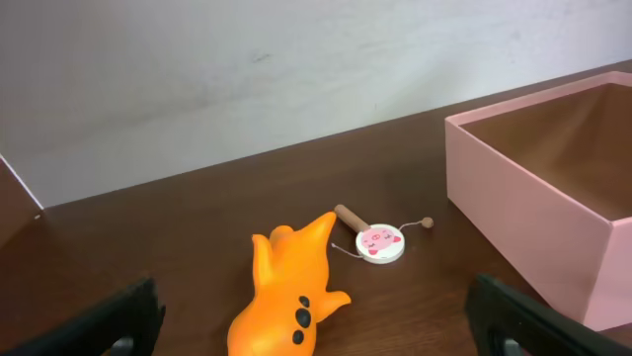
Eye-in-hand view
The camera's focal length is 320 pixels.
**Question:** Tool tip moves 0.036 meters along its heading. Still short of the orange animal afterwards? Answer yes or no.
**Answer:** Yes.

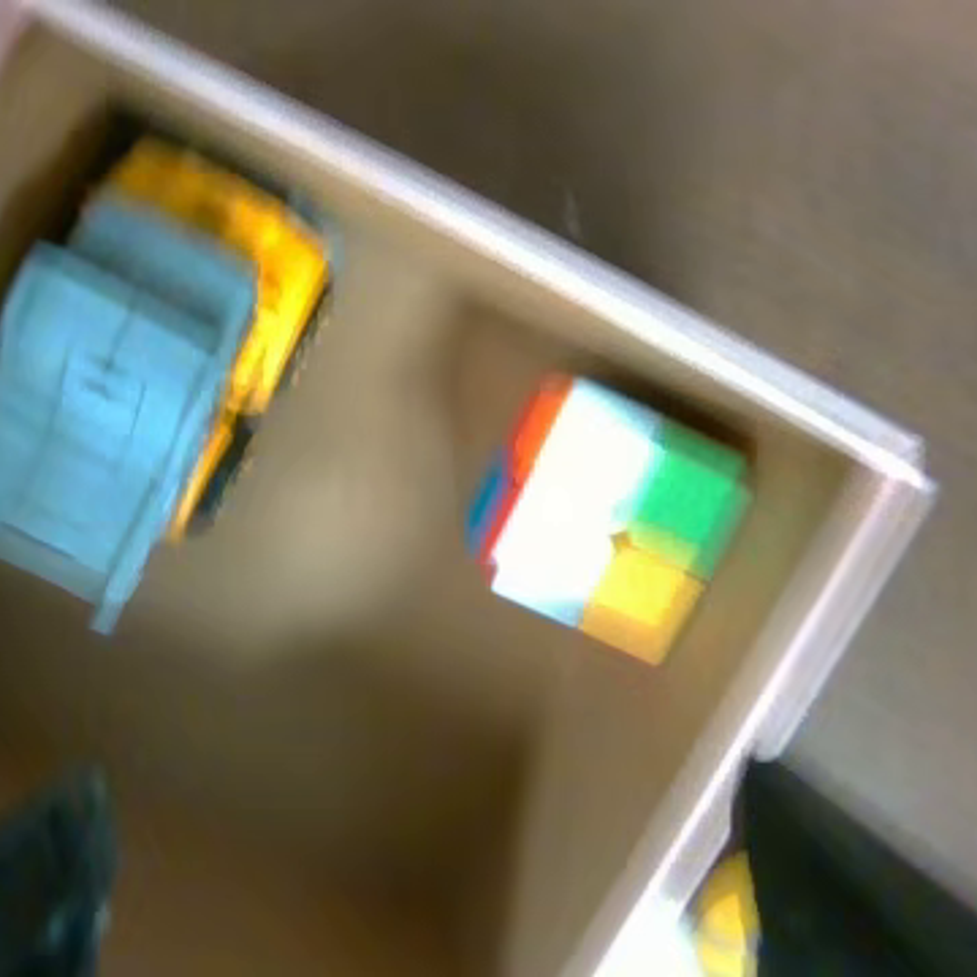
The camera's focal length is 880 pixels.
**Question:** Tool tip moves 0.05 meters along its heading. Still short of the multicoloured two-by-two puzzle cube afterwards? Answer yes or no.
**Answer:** Yes.

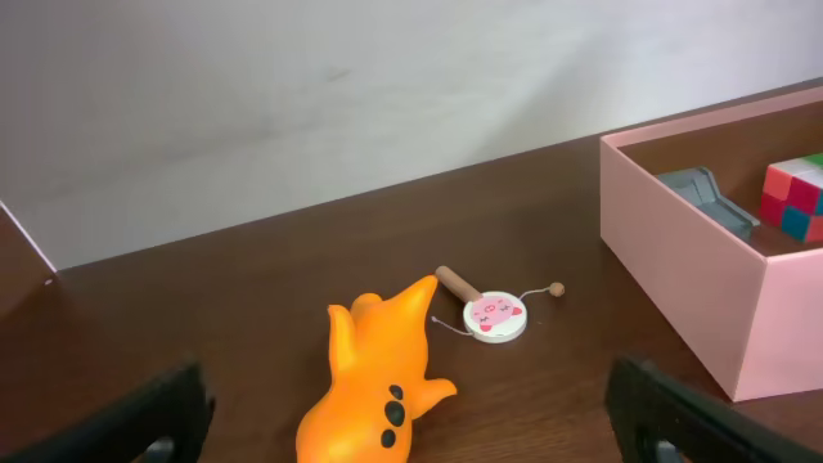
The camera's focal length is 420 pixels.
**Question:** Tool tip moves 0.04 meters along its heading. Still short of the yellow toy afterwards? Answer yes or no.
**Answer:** Yes.

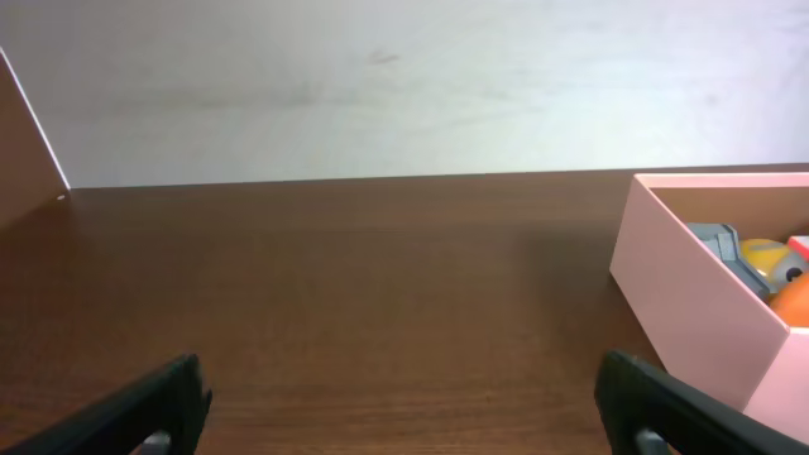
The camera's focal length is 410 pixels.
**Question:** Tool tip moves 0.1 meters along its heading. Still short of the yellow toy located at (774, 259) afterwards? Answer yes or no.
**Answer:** Yes.

